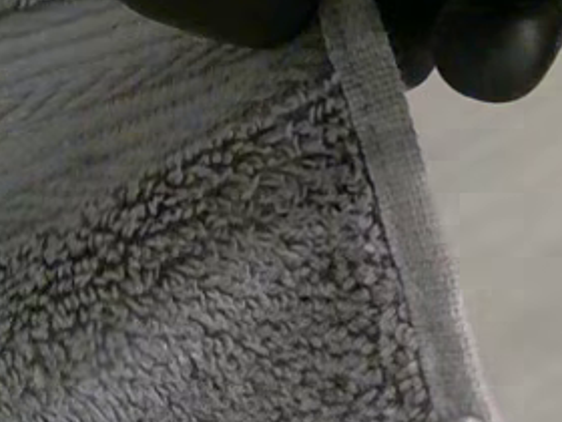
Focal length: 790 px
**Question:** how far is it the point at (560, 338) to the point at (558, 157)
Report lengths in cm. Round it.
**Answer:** They're about 12 centimeters apart.

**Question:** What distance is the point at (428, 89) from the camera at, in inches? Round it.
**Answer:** Around 21 inches.

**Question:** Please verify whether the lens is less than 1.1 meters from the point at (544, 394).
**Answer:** yes

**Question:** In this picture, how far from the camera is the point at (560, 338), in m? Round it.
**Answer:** 0.53 meters from the camera.

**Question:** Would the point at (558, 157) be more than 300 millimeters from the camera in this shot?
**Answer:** yes

